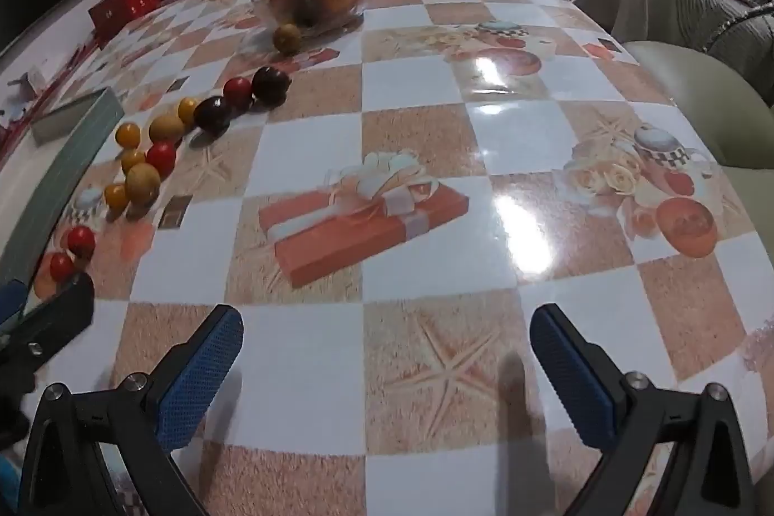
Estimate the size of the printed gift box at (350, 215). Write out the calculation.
True size ~ 8.7 cm
Edge pixels: (274, 252), (432, 176)
Size in the image = sqrt((432 - 274)**2 + (252 - 176)**2) = 175 px
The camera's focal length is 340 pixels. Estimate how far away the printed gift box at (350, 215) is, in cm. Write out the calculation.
Distance = focal length * true size / size in the image = 340 * 8.7 / 175 = 16.9 cm
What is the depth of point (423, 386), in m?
0.115
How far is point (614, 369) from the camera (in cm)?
6.6
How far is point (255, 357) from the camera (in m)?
0.126
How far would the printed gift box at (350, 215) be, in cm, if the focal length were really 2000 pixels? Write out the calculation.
Distance = focal length * true size / size in the image = 2000 * 8.7 / 175 = 99.4 cm
